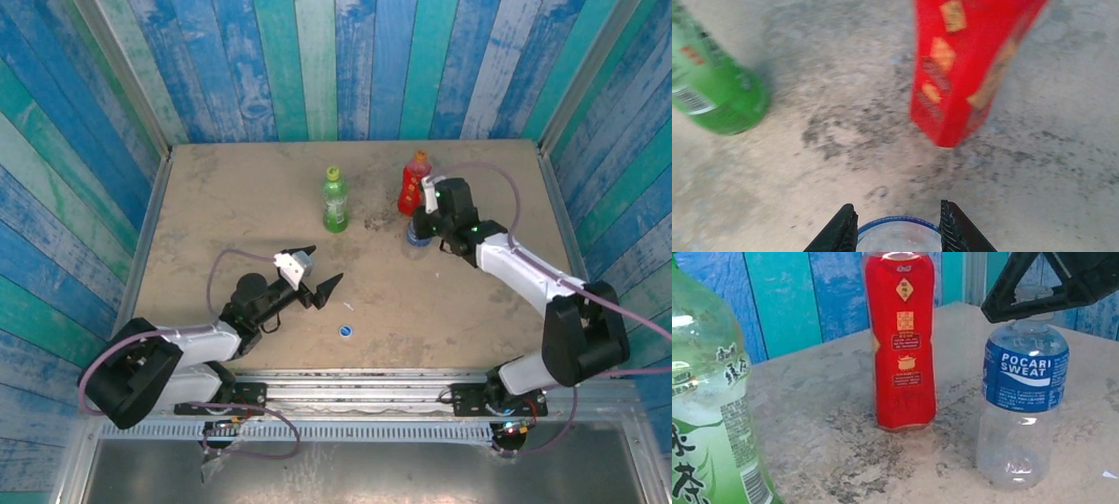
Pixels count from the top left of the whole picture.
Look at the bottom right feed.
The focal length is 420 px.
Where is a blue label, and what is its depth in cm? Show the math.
Location: (1023, 404)
Edge pixels: (984, 374), (1064, 383)
Size in the image = sqrt((1064 - 984)**2 + (383 - 374)**2) = 81 px
Physical size ~ 6.0 cm
Distance from the camera = focal length * physical size / size in the image = 420 * 6.0 / 81 = 31.1 cm
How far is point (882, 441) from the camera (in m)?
0.42
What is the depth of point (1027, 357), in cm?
29.7
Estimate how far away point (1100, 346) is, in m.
0.65
